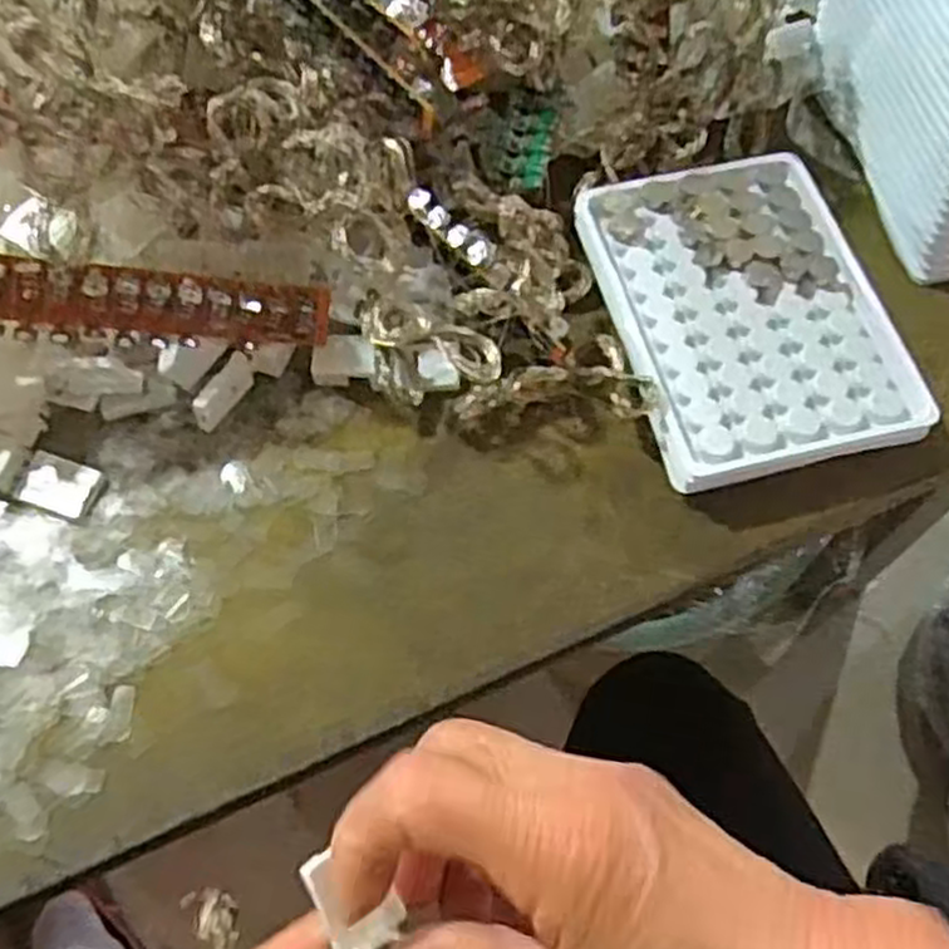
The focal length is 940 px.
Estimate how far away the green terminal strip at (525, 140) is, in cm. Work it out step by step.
Edges: (535, 100), (524, 193)
Physical size ≈ 3.7 cm
Size in the image = √((535 − 524)² + (193 − 100)²) = 94 px
Depth = focal length × physical size ÷ size in the image = 940 × 3.7 ÷ 94 = 37.0 cm
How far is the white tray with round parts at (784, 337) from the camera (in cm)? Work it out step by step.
Edges: (702, 166), (812, 464)
Physical size ≈ 12.0 cm
Size in the image = √((812 − 702)² + (464 − 166)²) = 318 px
Depth = focal length × physical size ÷ size in the image = 940 × 12.0 ÷ 318 = 35.5 cm
